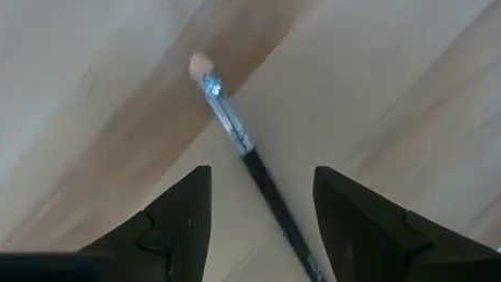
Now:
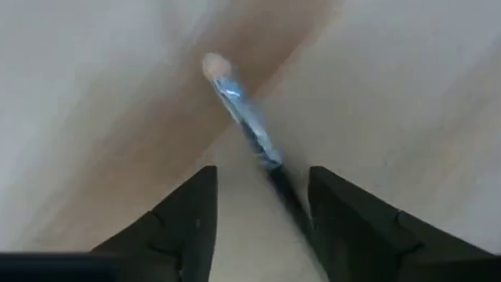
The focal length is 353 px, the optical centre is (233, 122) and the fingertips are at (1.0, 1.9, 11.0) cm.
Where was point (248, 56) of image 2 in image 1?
[230, 55]
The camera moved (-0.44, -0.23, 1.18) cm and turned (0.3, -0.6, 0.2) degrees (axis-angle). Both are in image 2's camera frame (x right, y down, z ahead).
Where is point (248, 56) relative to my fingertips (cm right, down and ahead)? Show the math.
Match in image 1: (230, 55)
Lens distortion: small
Corrected for the turn = (230, 55) rotated by (-0.3, 0.6, -0.2) degrees = (233, 57)
Disparity in x = 233 − 248 = -15 px
Pixels from centre = 233 − 233 = 0 px
Depth = (focal length × move right − pixels from centre × move ahead) / disparity = (353 × (-0.44) − 0 × 1.18) / (-15) = (-155.32 − 0) / (-15) = -155.32 / (-15) = 10.4 cm
Right of the camera = (x − centre x) × depth / focal length = (248 − 233) × 10.4 / 353 = 0.4 cm
Down from the camera = (y − centre y) × depth / focal length = (56 − 122) × 10.4 / 353 = -1.9 cm
Offset = (right, down, depth) − fingertips = (0.4, -1.9, 10.4) − (1.0, 1.9, 11.0) = (-0.6, -3.8, -0.6) cm
Between the fingers? no
